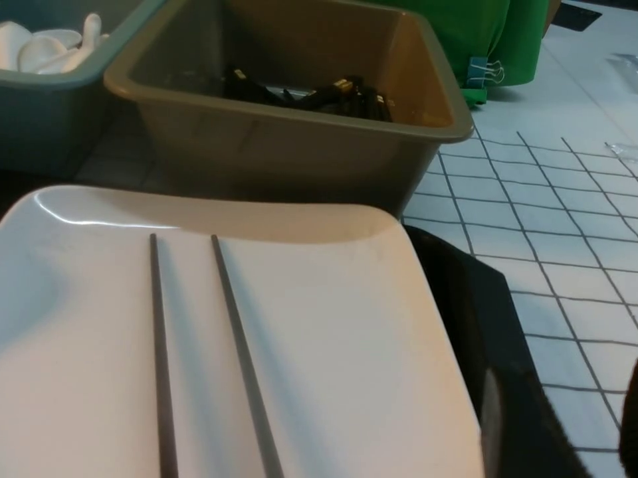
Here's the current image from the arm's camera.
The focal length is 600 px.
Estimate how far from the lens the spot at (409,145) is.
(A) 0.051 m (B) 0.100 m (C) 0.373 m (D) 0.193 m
C
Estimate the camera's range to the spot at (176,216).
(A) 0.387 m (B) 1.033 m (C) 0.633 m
A
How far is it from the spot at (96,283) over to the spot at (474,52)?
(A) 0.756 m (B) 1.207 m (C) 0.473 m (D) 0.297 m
C
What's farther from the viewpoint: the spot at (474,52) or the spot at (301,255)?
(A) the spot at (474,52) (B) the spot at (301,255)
A
